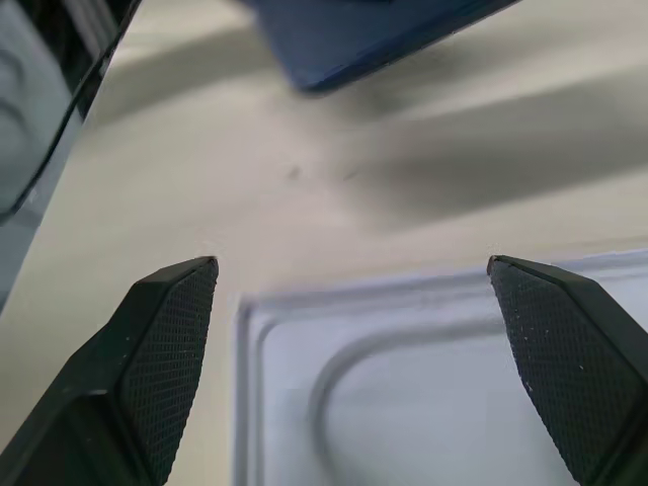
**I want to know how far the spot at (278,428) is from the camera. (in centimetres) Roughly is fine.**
Around 14 centimetres.

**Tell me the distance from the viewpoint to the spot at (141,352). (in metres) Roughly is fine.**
Around 0.06 metres.

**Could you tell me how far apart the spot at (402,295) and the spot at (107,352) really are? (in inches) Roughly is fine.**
Around 5 inches.

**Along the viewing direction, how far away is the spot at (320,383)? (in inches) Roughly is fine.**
Around 6 inches.

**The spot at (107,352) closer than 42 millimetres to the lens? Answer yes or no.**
No.

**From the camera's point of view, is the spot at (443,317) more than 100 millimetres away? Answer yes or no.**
Yes.

